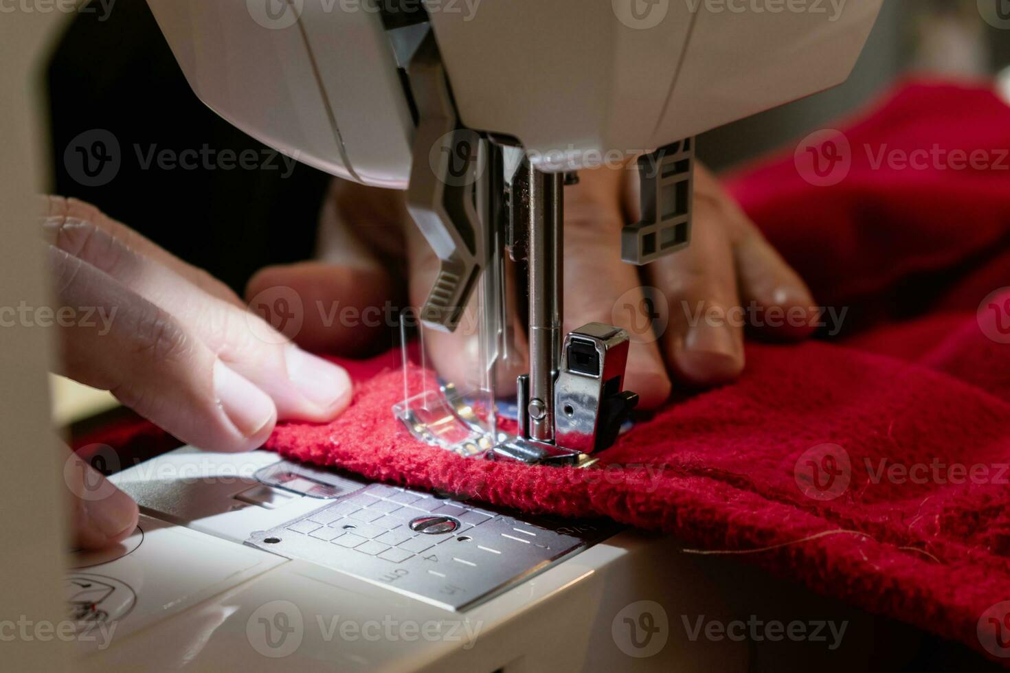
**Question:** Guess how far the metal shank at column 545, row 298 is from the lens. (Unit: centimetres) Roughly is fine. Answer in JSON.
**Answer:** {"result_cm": 27}

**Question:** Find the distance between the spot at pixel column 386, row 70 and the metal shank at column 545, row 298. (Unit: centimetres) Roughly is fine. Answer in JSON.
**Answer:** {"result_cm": 5}

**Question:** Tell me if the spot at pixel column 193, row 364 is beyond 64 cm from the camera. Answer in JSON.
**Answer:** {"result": false}

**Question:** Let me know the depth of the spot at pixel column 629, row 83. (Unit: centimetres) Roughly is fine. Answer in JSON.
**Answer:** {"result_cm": 23}

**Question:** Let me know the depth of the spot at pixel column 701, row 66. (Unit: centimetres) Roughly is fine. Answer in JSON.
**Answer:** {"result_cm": 24}

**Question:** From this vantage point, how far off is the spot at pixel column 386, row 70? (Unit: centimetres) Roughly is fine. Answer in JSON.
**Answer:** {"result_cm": 25}

